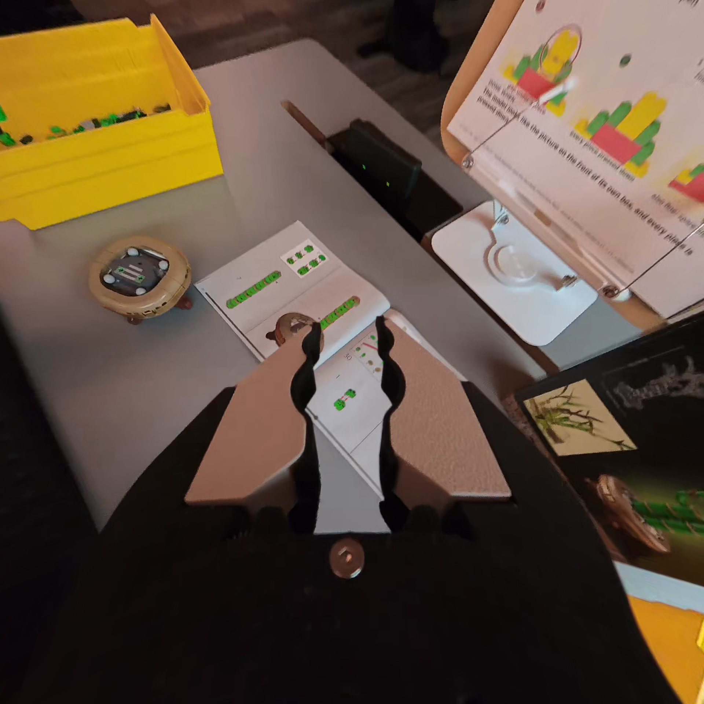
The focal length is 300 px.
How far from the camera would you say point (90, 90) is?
Approximately 443 mm.

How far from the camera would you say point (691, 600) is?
Approximately 306 mm.

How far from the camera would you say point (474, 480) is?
Approximately 66 mm.

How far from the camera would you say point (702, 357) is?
Approximately 182 mm.

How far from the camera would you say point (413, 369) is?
Approximately 102 mm.

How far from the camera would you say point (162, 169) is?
Approximately 409 mm.

